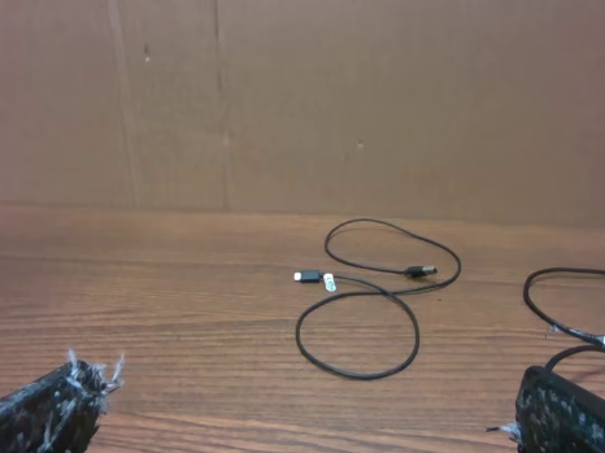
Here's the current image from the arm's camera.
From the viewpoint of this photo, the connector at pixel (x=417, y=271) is 47 centimeters away.
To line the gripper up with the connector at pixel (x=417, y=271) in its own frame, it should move 11 centimeters right and 17 centimeters down.
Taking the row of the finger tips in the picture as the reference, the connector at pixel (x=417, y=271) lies above it.
